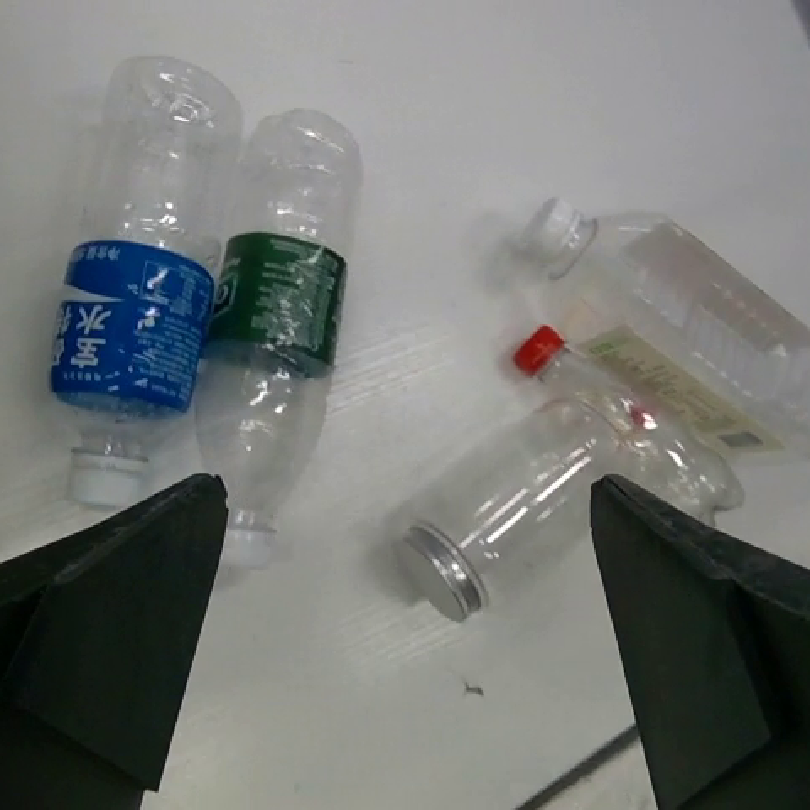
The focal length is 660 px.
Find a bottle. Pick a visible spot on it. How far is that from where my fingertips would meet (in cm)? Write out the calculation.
Where the fingertips would meet: pixel (407, 486), depth ≈ 14.9 cm
Bottle: pixel (134, 313), depth ≈ 28.0 cm
Forward = object depth - fingertip depth = 28.0 - 14.9 = 13.1 cm
Right of the fingertips ≈ -12.2 cm
Down from the fingertips ≈ -5.9 cm
Distance = sqrt(forward^2 + right^2 + down^2) = sqrt(13.1^2 + (-12.2)^2 + (-5.9)^2) = 18.8 cm
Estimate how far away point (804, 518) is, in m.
0.498
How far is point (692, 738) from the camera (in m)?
0.095
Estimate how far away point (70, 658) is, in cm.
8.7
